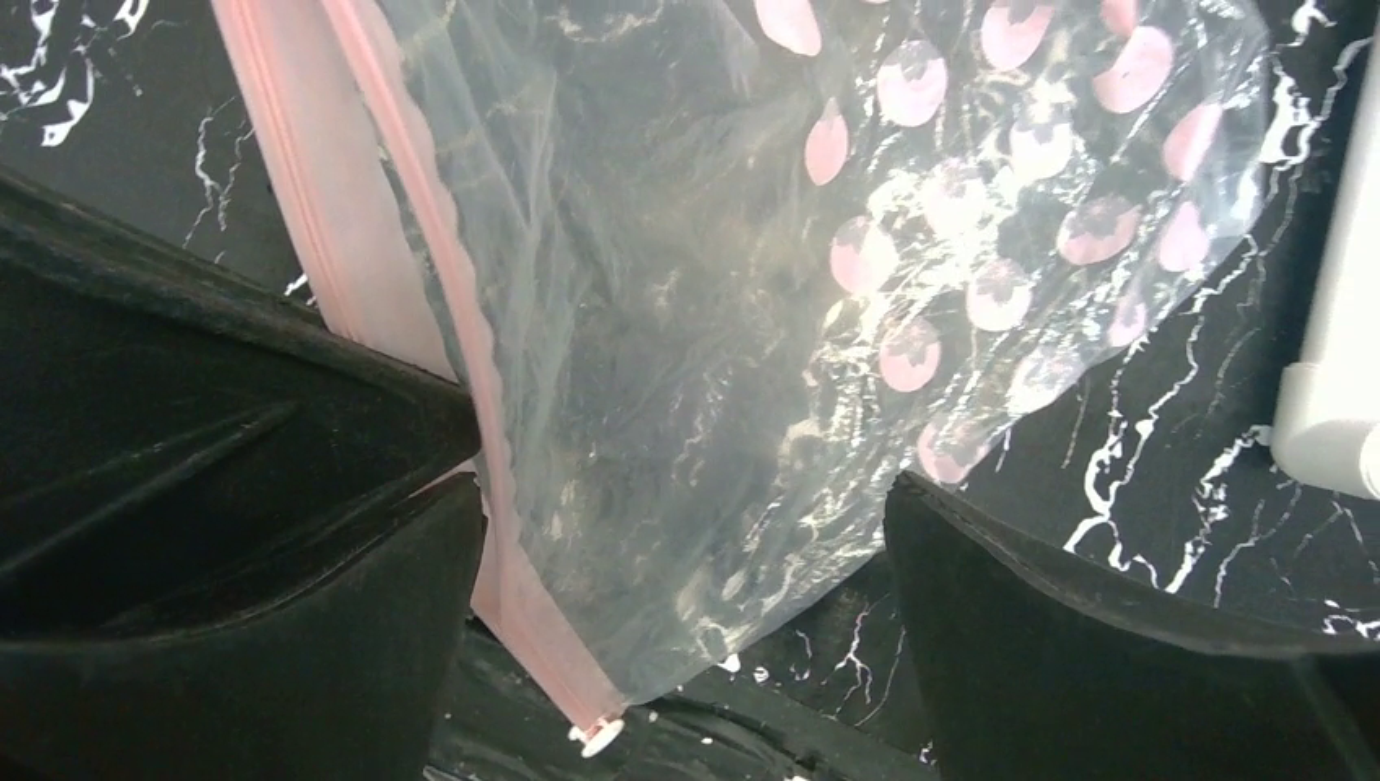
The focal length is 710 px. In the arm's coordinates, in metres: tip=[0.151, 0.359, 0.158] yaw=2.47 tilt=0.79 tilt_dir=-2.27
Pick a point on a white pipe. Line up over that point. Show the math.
White pipe: pixel (1325, 440)
Where the gripper would land: (673, 417)
Gap right in the picture ≈ 0.255 m
Gap up in the picture ≈ -0.011 m
Picture right, in the arm's axes = (cos(yaw), sin(yaw)) = (cos(2.47), sin(2.47)) = (-0.783, 0.622)
Picture up, in the arm's axes = (-sin(yaw), cos(yaw)) = (-0.622, -0.783)
Move = gap right × picture right + gap up × picture up = 0.255 × (-0.783, 0.622) + (-0.011) × (-0.622, -0.783) = (-0.193, 0.167) m
Goal = tip + move = (0.151, 0.359) + (-0.193, 0.167) = (-0.042, 0.526) m
Distance to move = √((-0.193)² + 0.167²) = 0.255 m
Lined up before moving (within 0.02 m)? 0.255 ≥ 0.02, so no
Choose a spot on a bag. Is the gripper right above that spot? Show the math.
Bag: pixel (768, 235)
Where the gripper would land: (673, 417)
Gap right in the picture ≈ 0.040 m
Gap up in the picture ≈ 0.072 m
Picture right, in the arm's axes = (cos(yaw), sin(yaw)) = (cos(2.47), sin(2.47)) = (-0.783, 0.622)
Picture up, in the arm's axes = (-sin(yaw), cos(yaw)) = (-0.622, -0.783)
Move = gap right × picture right + gap up × picture up = 0.040 × (-0.783, 0.622) + 0.072 × (-0.622, -0.783) = (-0.076, -0.031) m
Goal = tip + move = (0.151, 0.359) + (-0.076, -0.031) = (0.075, 0.328) m
Distance to move = √((-0.076)² + (-0.031)²) = 0.082 m
Lined up (within 0.02 m)? 0.082 ≥ 0.02, so no
